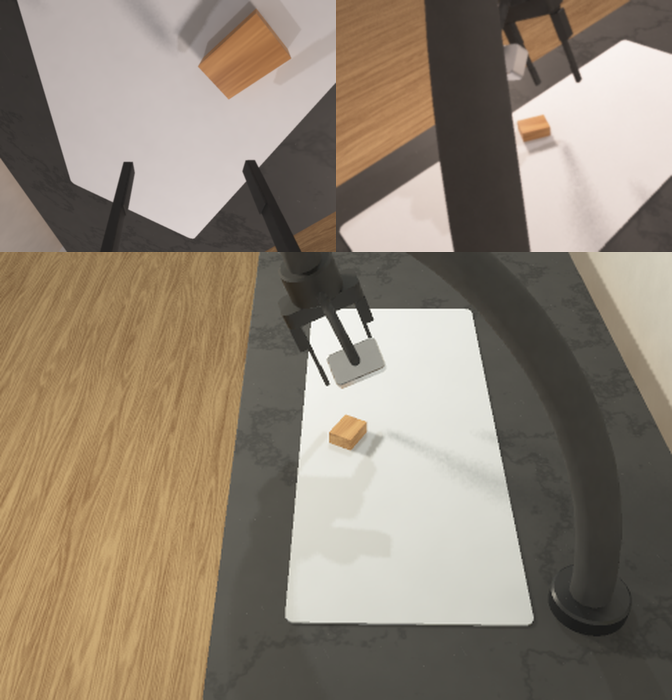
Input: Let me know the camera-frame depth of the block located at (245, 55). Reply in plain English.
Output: I'd estimate 12.8 cm.
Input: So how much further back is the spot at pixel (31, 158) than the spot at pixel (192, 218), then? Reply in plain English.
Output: Looks like 9.1 cm.
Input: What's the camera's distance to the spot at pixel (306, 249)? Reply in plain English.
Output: I'd say 162.8 cm.
